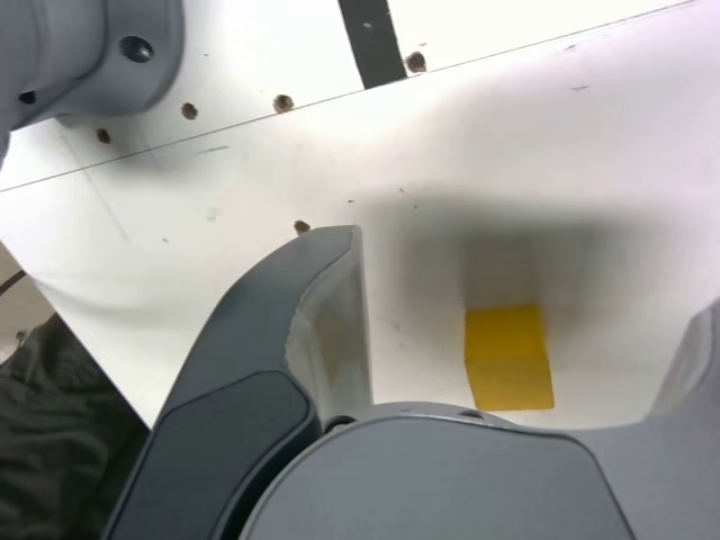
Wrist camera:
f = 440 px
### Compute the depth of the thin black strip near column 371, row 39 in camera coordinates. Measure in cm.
around 18.5cm

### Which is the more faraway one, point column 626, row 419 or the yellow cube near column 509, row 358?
point column 626, row 419

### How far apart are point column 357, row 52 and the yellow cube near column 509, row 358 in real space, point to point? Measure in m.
around 0.160m

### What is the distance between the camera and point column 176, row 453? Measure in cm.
around 6.4cm

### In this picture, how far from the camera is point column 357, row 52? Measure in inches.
around 7.4in

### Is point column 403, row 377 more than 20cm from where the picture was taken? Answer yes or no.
yes

